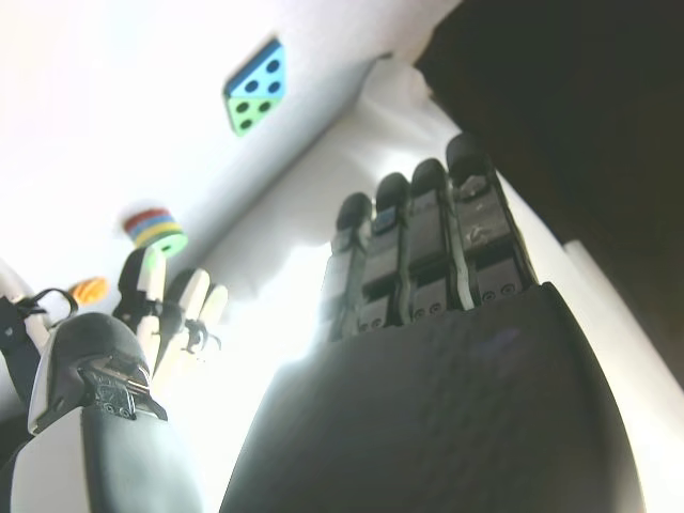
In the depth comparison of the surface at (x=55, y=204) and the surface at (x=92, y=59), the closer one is the surface at (x=92, y=59).
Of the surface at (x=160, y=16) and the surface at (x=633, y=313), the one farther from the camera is the surface at (x=633, y=313).
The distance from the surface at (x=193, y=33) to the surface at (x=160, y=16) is 2.3 cm.
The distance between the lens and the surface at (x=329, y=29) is 28.0 cm.
